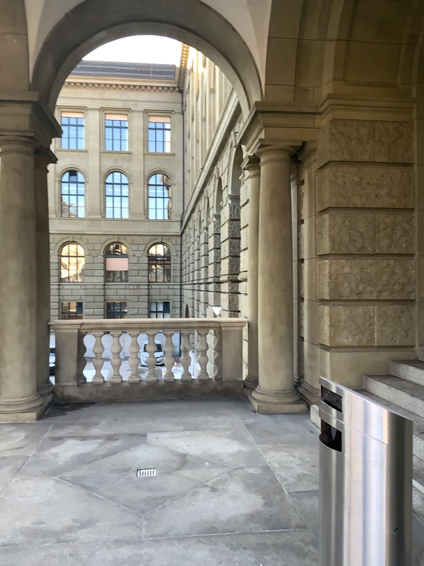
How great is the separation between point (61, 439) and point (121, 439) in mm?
550

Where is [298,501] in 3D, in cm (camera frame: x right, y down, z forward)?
(57, 149, 310)

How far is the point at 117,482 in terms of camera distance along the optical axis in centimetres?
341

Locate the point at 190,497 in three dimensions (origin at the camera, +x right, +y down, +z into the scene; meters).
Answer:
(-0.14, 1.49, 3.17)

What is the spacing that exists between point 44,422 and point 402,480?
4036 millimetres

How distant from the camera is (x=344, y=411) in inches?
72.1

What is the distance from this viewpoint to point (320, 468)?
11.8 ft

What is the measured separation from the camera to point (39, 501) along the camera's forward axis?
310cm

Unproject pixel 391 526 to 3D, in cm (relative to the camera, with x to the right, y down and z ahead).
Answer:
(70, 97, 183)

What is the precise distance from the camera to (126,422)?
4922 millimetres

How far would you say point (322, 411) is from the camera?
4141 millimetres

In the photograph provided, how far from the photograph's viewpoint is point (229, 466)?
369 cm

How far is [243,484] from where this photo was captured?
133 inches

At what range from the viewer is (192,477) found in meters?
3.48
